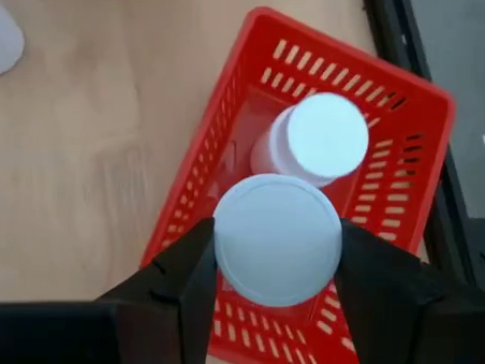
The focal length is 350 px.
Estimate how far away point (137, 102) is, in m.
0.202
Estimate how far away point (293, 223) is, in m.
0.090
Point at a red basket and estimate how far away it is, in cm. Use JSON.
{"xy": [288, 63], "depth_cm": 18.2}
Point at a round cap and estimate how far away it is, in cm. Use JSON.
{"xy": [278, 226], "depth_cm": 9.0}
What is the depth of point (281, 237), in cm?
8.9
